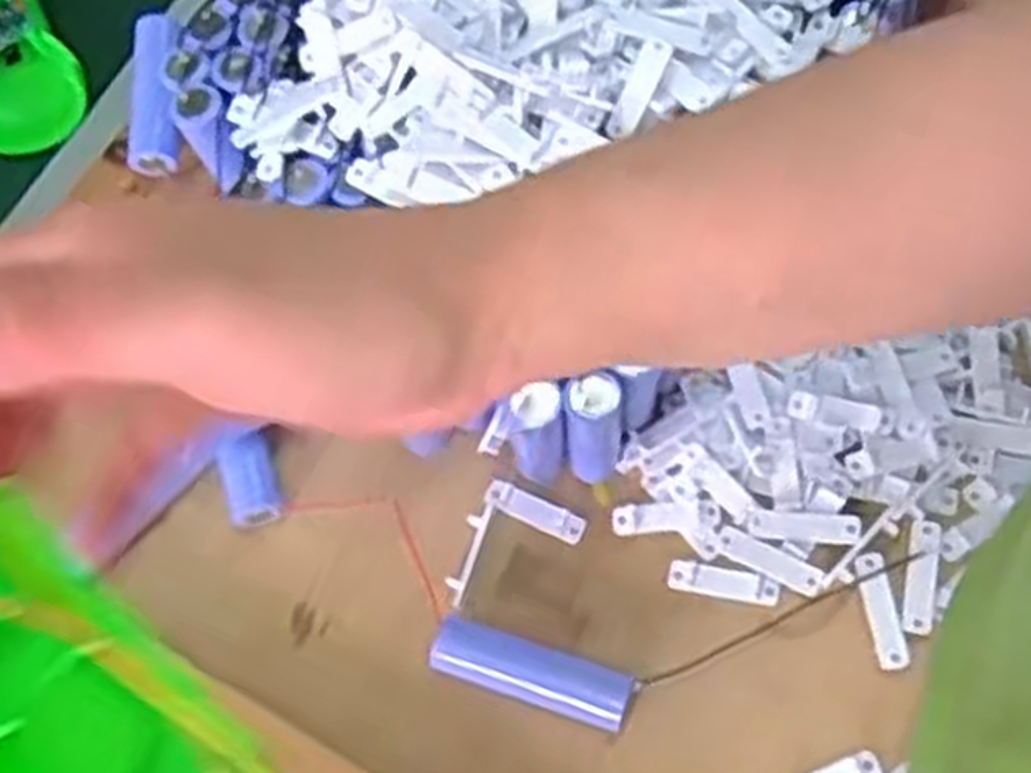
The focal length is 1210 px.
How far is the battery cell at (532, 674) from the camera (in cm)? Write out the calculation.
Edges: (432, 640), (630, 708)
Real size: about 6.9 cm
Apparent size = sqrt((630 - 432)^2 + (708 - 640)^2) = 209 px
Distance from the camera = focal length * real size / apparent size = 1210 * 6.9 / 209 = 39.9 cm
